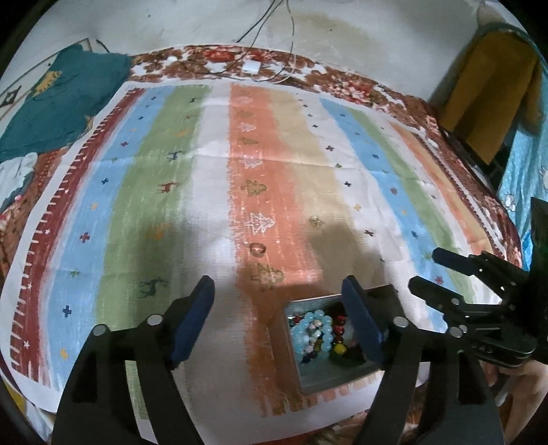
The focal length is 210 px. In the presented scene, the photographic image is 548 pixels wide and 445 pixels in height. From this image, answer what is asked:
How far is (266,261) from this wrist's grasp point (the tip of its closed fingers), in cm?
14.2

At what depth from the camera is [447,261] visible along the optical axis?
16.8cm

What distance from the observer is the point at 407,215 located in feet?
1.343

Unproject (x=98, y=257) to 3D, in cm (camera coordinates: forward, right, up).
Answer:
(20.6, -24.3, -4.3)

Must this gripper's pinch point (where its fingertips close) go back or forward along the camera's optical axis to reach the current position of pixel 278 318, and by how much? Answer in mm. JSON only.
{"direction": "forward", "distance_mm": 56}

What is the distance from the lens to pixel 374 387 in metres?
0.192

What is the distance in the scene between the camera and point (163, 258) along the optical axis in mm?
236

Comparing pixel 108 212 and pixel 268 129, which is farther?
pixel 268 129

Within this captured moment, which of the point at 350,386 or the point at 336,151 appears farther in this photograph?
the point at 336,151

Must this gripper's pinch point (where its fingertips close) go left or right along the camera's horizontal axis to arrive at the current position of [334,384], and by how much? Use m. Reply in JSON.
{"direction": "right", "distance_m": 0.053}

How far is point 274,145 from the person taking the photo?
0.425 metres

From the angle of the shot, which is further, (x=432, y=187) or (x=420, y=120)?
(x=420, y=120)

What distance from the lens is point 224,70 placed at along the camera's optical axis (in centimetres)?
63.8

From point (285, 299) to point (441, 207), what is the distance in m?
0.547

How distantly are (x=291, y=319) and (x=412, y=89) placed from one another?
57.81 inches

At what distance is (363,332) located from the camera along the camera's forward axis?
3.10 inches

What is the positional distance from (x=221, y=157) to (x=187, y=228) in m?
0.162

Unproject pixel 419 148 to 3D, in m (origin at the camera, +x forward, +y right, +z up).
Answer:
(0.708, 0.607, 0.333)

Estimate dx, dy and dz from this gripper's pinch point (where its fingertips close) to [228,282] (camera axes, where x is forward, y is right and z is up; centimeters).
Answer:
(11.3, -5.9, -3.3)

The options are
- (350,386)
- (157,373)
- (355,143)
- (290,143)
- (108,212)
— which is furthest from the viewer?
(355,143)

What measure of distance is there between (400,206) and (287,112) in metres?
0.390

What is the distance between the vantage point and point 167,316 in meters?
0.074

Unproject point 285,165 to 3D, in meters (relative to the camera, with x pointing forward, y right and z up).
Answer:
(0.394, 0.016, 0.117)

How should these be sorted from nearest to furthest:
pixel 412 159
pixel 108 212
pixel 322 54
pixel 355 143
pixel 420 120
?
pixel 108 212 < pixel 355 143 < pixel 412 159 < pixel 322 54 < pixel 420 120

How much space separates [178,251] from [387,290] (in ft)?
0.865

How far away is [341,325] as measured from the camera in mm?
230

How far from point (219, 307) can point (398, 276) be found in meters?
0.278
